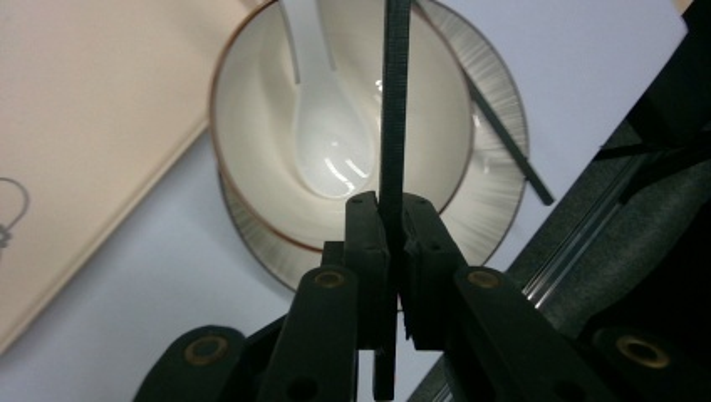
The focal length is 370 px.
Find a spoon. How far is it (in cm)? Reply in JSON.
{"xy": [332, 131], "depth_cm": 19.3}
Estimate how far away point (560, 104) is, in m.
0.262
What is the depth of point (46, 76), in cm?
18.8
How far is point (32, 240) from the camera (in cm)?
19.3
